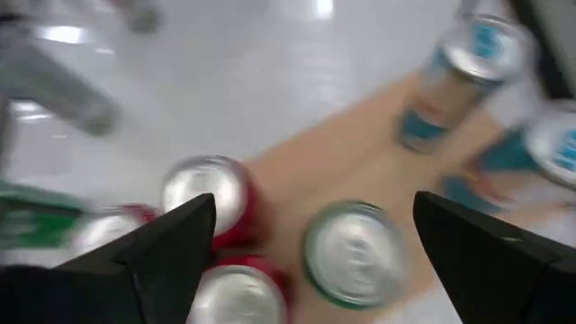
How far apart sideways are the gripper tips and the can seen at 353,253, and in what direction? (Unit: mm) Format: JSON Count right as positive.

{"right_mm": 28}

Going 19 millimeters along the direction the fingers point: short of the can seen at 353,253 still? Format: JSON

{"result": true}

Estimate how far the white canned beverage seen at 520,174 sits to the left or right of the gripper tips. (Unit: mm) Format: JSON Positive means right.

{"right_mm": 137}

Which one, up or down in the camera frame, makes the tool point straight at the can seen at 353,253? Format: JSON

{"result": "down"}

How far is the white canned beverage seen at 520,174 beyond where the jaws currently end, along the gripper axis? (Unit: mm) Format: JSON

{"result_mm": 74}

